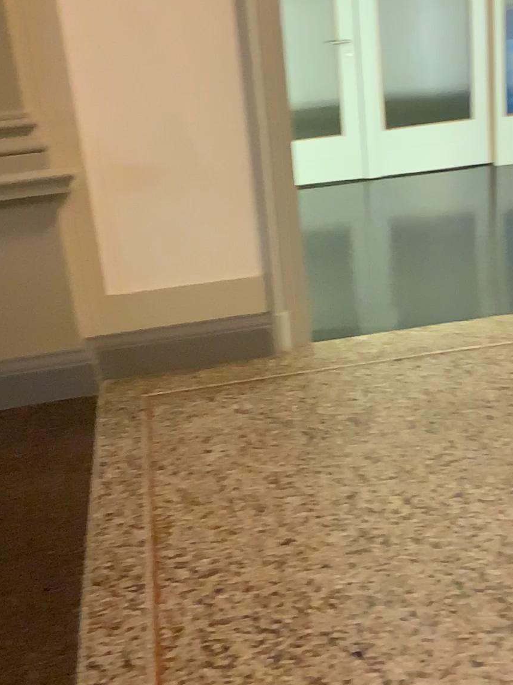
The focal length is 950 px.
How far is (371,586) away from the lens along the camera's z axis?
2.50 m

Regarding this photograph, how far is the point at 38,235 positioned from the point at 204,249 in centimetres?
66

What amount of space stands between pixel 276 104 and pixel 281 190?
0.34 metres

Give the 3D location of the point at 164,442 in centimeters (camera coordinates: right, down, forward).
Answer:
(-32, 35, 336)

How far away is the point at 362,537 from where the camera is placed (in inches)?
107

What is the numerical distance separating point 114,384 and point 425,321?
1.40 meters

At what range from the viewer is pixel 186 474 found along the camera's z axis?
124 inches

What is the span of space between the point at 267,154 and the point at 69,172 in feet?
2.56

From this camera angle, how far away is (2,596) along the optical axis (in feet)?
8.61

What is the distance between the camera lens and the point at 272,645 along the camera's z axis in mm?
2329

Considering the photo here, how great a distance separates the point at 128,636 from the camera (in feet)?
7.90

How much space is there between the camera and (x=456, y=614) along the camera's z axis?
2.37 metres

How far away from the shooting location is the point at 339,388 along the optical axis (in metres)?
3.64

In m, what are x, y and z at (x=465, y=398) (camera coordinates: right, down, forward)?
(0.76, 0.20, 3.45)

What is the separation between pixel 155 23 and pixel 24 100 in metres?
0.57

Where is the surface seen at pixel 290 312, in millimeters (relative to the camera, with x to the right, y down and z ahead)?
(142, -128, 3997)

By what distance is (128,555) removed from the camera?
2.74 m
